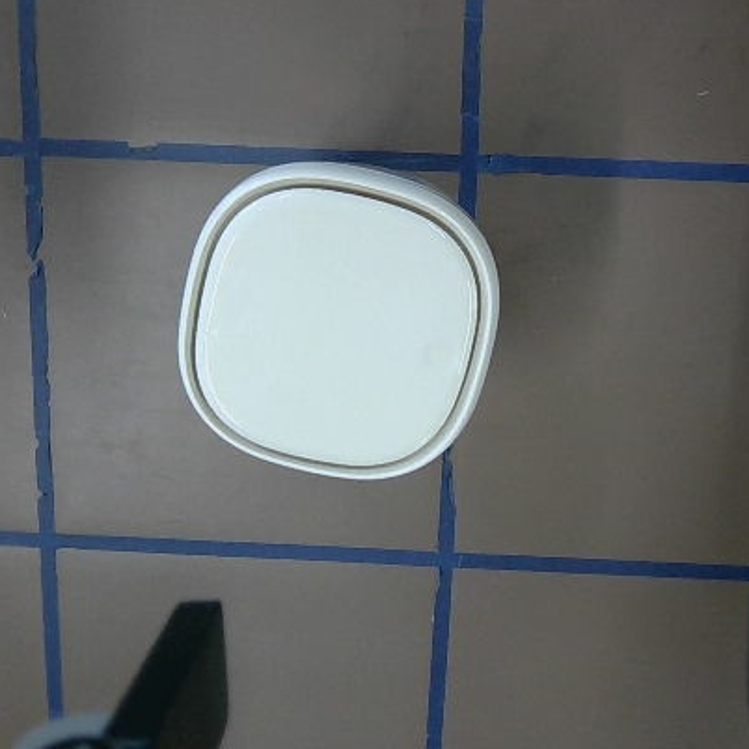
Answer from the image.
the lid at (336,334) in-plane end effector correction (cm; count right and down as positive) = -4.7, -2.6
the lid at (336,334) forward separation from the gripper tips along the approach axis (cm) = 20.1
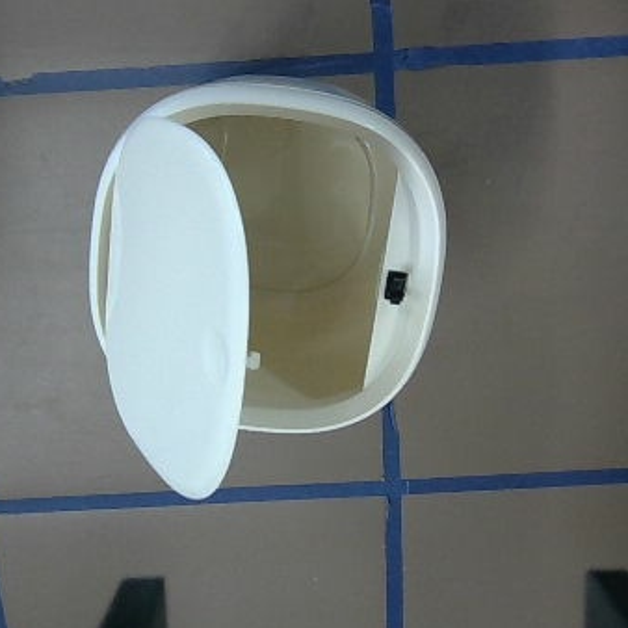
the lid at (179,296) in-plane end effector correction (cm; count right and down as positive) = -5.2, -4.9
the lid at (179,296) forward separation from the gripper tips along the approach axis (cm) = 10.7
